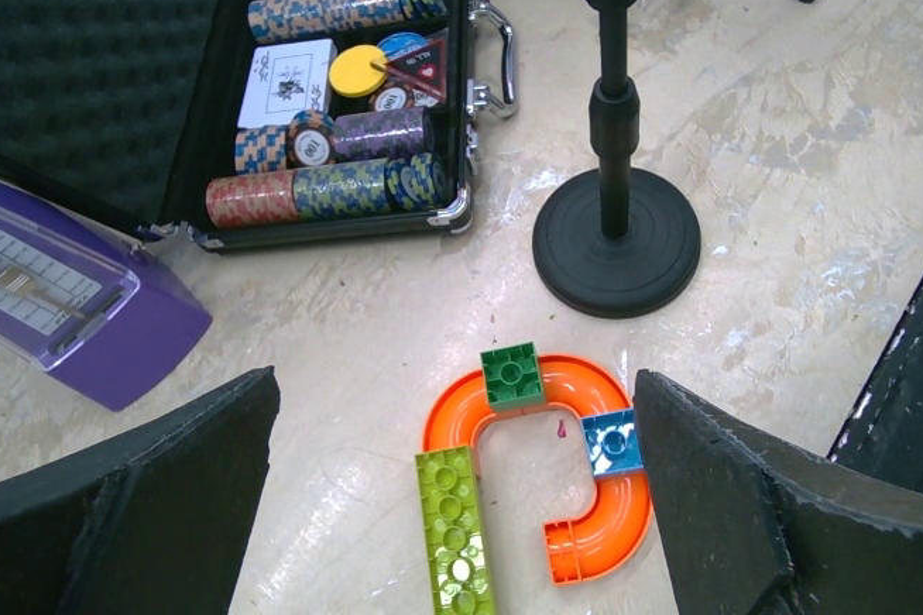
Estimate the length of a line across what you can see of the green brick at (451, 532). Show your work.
Physical size ≈ 3.1 cm
Edges: (426, 536), (482, 529)
Apparent size = √((482 − 426)² + (536 − 529)²) = 56 px
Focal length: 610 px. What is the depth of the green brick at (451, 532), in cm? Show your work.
Distance from the camera = focal length × physical size ÷ apparent size = 610 × 3.1 ÷ 56 = 33.8 cm
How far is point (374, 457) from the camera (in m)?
0.377
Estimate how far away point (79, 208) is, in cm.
39.2
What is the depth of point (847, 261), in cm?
37.6
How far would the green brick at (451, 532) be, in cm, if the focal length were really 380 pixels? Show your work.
Distance from the camera = focal length × physical size ÷ apparent size = 380 × 3.1 ÷ 56 = 21.0 cm
